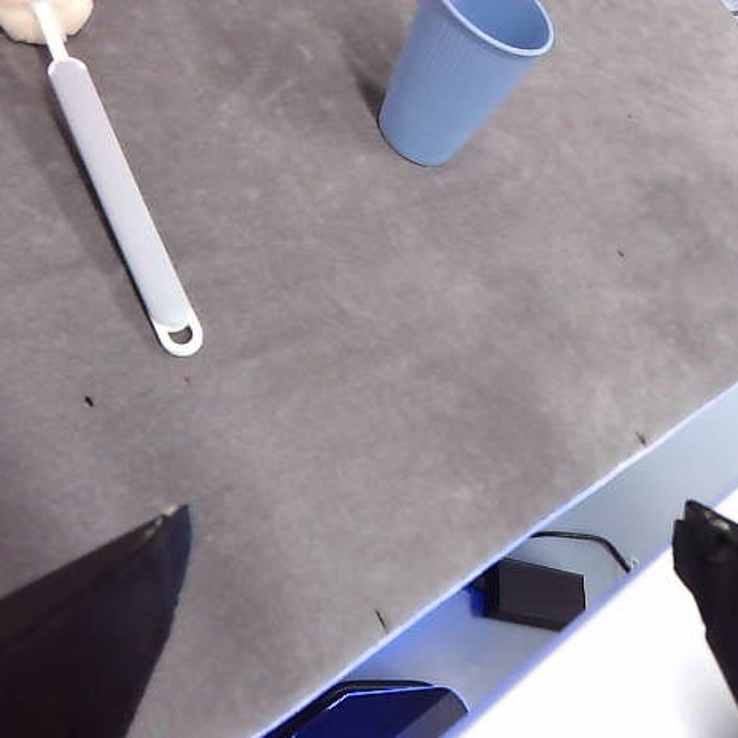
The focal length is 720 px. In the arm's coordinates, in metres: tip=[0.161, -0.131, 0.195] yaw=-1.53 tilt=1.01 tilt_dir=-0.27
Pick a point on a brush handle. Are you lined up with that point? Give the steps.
Brush handle: at (143, 250)
Spot straight below the gripper: (219, 704)
Offset right in the picture ≈ -0.070 m
Offset up in the picture ≈ 0.191 m
Picture right, in the arm's axes = (cos(yaw), sin(yaw)) = (cos(-1.53), sin(-1.53)) = (0.041, -0.999)
Picture up, in the arm's axes = (-sin(yaw), cos(yaw)) = (0.999, 0.041)
Move = offset right × picture right + offset up × picture up = -0.070 × (0.041, -0.999) + 0.191 × (0.999, 0.041) = (0.188, 0.078) m
Target = tip + move = (0.161, -0.131) + (0.188, 0.078) = (0.349, -0.053) m
Distance to move = √(0.188² + 0.078²) = 0.204 m
Lined up (within 0.02 m)? 0.204 ≥ 0.02, so no
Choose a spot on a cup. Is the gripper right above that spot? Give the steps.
Cup: at (468, 48)
Spot straight below the gripper: (219, 704)
Offset right in the picture ≈ 0.067 m
Offset up in the picture ≈ 0.337 m
Picture right, in the arm's axes = (cos(yaw), sin(yaw)) = (cos(-1.53), sin(-1.53)) = (0.041, -0.999)
Picture up, in the arm's axes = (-sin(yaw), cos(yaw)) = (0.999, 0.041)
Move = offset right × picture right + offset up × picture up = 0.067 × (0.041, -0.999) + 0.337 × (0.999, 0.041) = (0.339, -0.053) m
Target = tip + move = (0.161, -0.131) + (0.339, -0.053) = (0.500, -0.184) m
Distance to move = √(0.339² + (-0.053)²) = 0.343 m
Lined up (within 0.02 m)? 0.343 ≥ 0.02, so no
